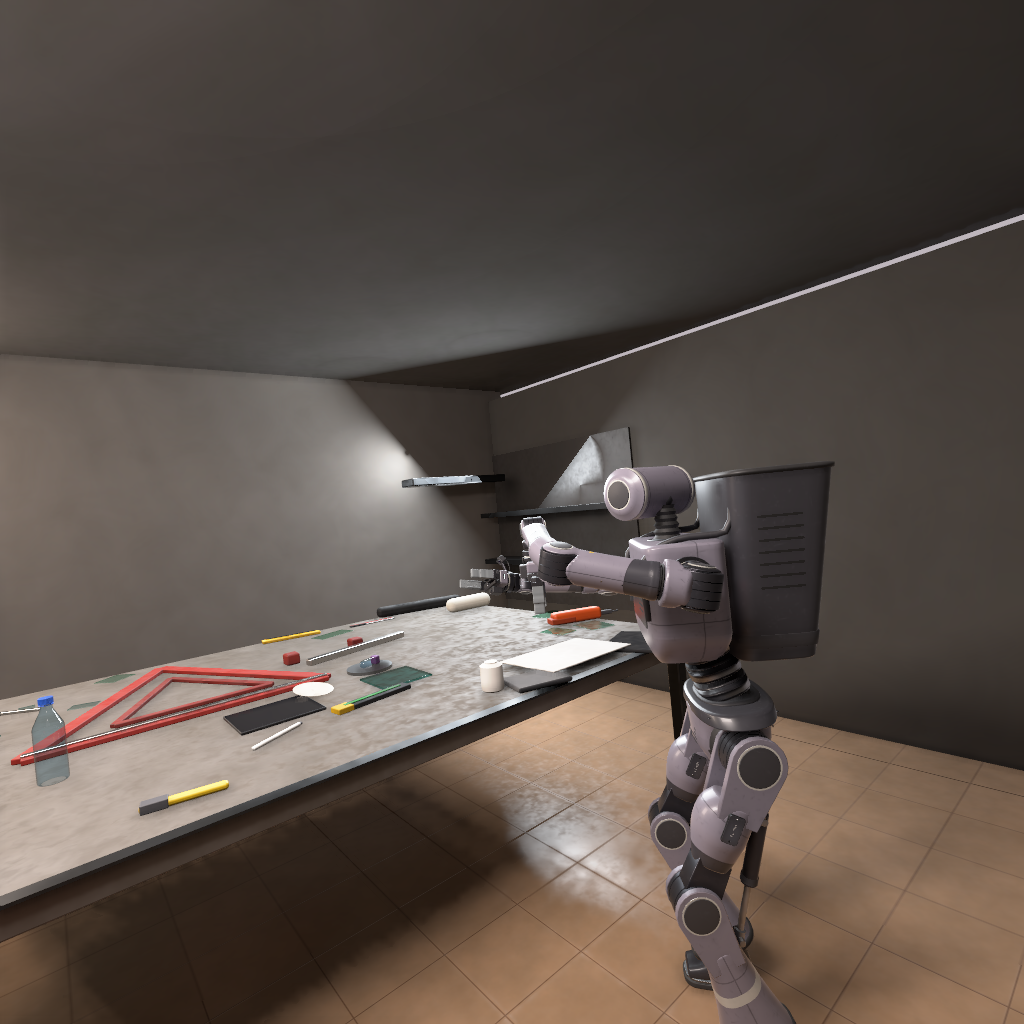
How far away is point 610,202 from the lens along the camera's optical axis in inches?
81.44

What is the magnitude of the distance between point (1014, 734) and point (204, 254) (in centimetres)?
394.4

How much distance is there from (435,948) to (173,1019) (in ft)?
2.46

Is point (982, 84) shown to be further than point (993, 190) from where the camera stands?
No

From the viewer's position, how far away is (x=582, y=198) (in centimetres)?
202.3

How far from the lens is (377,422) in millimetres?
4397

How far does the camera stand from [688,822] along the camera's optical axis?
5.103 ft

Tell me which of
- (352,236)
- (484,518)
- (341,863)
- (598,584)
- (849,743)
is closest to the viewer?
(598,584)

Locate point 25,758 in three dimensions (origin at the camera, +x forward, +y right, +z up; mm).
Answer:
(1602, -1388, -703)

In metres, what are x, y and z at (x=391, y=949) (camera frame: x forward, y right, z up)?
(1.792, -0.385, -1.396)

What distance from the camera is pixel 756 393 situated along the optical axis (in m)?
3.23

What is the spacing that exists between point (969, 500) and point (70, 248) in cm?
379.9

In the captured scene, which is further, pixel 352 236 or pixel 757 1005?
pixel 352 236

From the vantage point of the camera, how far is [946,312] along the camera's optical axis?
2544mm

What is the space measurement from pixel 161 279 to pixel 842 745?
12.601ft

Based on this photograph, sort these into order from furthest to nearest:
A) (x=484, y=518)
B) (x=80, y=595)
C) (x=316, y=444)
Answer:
(x=484, y=518) → (x=316, y=444) → (x=80, y=595)

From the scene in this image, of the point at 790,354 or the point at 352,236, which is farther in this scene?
the point at 790,354

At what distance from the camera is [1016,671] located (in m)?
2.46

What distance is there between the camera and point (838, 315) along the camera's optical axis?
288.0cm

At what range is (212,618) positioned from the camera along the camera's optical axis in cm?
357.9

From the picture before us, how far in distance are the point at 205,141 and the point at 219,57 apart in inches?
12.62

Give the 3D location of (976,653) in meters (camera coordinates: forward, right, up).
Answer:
(2.558, 2.116, -0.644)

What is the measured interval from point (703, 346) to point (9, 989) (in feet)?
13.51
